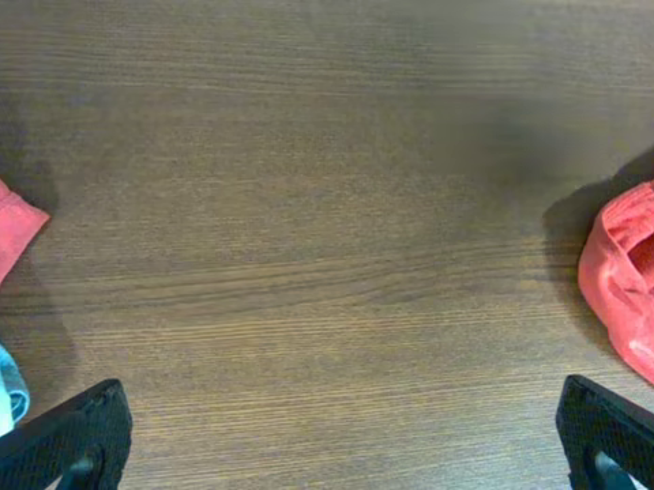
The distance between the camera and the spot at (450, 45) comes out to 0.384m.
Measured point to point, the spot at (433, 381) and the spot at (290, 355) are 0.100m apart.
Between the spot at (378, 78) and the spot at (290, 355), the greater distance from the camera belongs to the spot at (378, 78).
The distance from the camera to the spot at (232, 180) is 0.326m.
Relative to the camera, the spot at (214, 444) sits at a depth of 0.276m.
